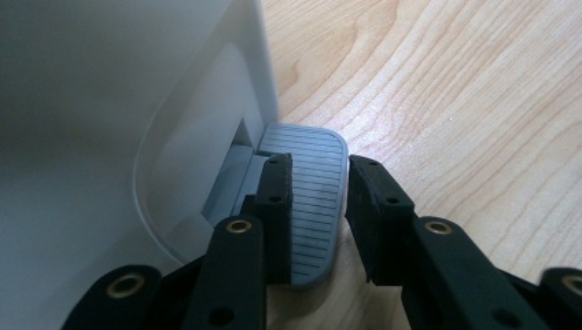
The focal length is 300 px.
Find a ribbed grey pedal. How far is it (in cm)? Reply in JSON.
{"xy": [316, 147], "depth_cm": 11.6}
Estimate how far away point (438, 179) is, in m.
0.123
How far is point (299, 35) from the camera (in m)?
0.195
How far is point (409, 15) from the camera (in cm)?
18.9
